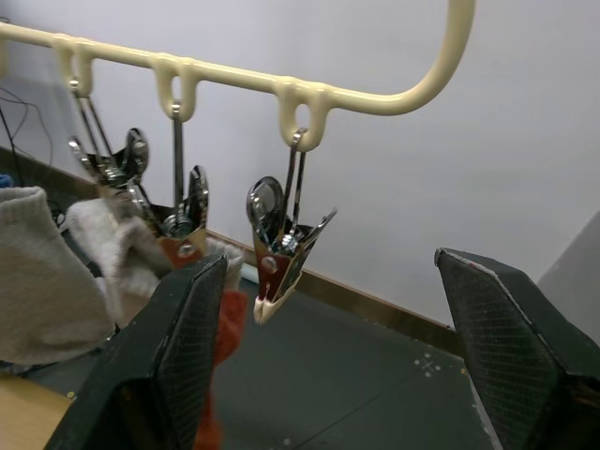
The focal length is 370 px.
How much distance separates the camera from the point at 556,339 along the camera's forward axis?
0.209ft

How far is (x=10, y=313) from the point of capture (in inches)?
9.12

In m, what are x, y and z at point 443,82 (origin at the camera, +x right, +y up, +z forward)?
(0.055, 0.054, 0.140)

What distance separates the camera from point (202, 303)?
83 mm

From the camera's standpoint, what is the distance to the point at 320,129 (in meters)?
0.170

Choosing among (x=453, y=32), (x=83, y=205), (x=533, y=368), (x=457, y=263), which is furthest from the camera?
(x=83, y=205)

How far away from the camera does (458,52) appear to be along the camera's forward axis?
132 millimetres

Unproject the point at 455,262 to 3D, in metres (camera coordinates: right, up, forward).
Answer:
(0.040, -0.010, 0.096)

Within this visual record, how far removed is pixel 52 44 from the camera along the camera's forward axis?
18.2 cm

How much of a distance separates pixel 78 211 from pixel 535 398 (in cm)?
23.2

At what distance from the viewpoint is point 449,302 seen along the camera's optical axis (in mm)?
102

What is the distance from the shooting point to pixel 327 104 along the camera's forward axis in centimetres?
15.3

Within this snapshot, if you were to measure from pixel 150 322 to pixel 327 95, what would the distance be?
0.374ft

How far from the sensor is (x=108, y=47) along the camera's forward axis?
18.0 centimetres

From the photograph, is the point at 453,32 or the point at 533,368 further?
the point at 453,32

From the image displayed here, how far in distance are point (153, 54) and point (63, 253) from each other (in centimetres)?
15.0

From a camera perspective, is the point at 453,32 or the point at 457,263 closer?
the point at 457,263

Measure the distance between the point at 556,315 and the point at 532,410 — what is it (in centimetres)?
1.8

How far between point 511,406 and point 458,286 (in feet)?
0.100

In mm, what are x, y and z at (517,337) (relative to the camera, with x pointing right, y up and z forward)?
(41, -22, 69)

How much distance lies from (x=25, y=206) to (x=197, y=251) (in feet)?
0.360

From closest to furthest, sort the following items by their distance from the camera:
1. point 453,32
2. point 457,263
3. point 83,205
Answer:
point 457,263, point 453,32, point 83,205
